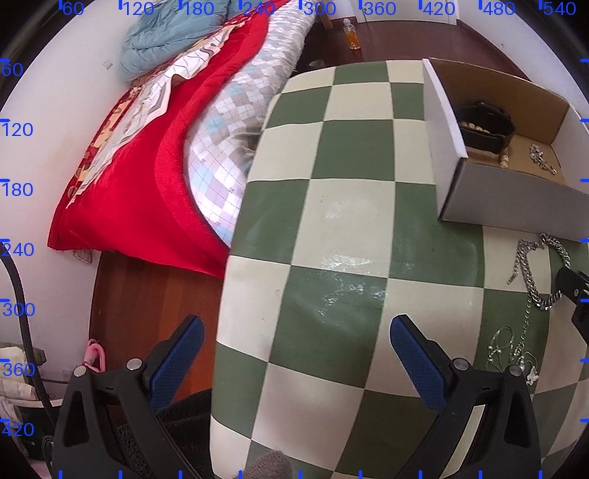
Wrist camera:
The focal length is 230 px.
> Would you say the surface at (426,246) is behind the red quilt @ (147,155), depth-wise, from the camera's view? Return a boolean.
False
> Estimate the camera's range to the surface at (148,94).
Approx. 522mm
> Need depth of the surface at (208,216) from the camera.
Approx. 276mm
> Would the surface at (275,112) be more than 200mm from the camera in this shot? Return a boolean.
True
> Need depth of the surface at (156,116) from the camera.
Approx. 279mm
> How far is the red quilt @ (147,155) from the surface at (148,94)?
Approx. 577mm
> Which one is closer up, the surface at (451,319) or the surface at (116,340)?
The surface at (451,319)
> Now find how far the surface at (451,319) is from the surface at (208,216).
Approx. 283mm
